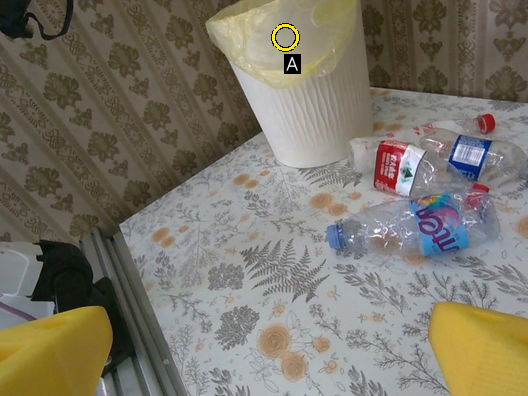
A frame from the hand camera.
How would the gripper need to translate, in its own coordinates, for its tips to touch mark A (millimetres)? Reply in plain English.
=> Looks like 29 mm right, 86 mm up and 440 mm forward.
